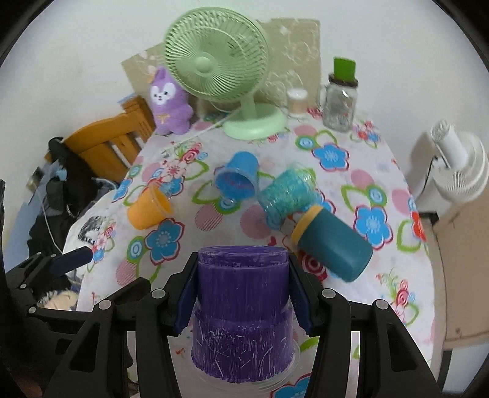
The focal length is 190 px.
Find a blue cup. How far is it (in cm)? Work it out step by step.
Position in the image: (237, 180)
Edge pixels: (235, 200), (238, 152)
Span in the image = sqrt((238 - 235)**2 + (200 - 152)**2) = 48 px
Physical span ~ 8.9 cm
Depth = focal length * physical span / span in the image = 190 * 8.9 / 48 = 35.2 cm
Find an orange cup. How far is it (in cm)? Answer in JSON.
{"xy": [152, 208], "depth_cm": 29.8}
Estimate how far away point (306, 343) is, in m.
0.195
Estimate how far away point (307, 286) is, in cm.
7.9
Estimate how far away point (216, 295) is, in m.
0.078
